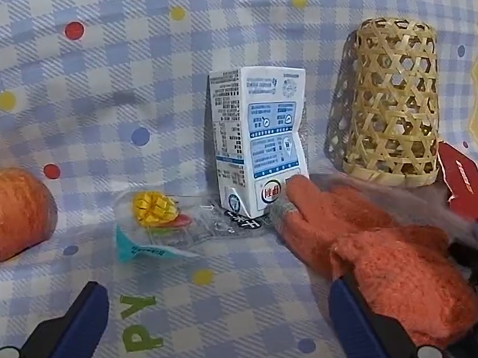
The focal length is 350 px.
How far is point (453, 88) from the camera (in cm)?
34.3
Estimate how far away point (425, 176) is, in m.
0.257
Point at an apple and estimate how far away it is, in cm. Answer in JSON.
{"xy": [1, 214], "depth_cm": 21.6}
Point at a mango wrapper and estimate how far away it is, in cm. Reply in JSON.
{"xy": [156, 226], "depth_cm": 25.6}
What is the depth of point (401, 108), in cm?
24.4
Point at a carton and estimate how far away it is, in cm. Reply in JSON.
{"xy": [258, 137], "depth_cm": 24.6}
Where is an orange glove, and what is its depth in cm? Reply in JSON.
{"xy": [390, 263], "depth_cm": 15.7}
